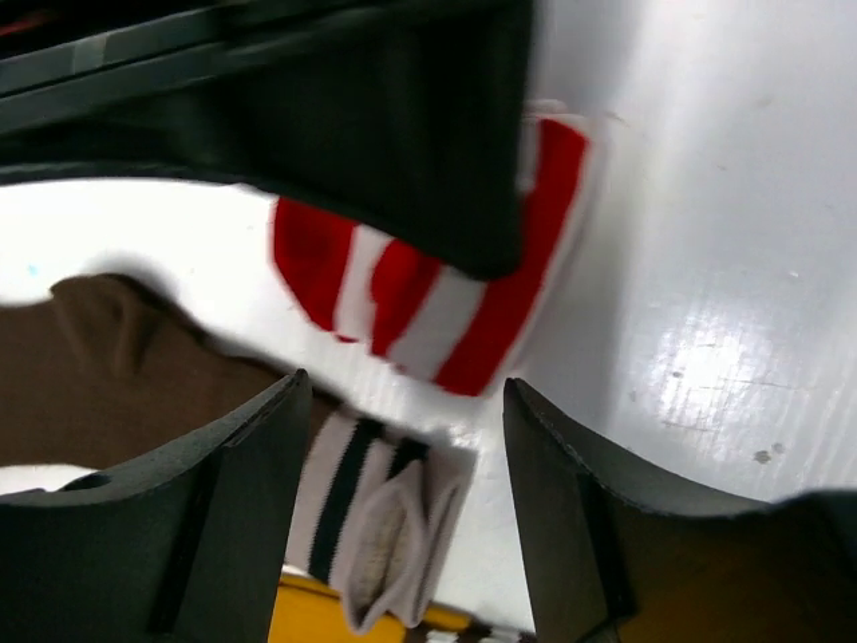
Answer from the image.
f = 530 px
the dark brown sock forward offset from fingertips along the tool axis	41 mm
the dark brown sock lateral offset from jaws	left: 128 mm
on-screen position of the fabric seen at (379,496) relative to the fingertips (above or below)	below
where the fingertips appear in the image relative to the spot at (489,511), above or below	above
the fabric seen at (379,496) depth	172 mm
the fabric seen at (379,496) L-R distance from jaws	left: 9 mm
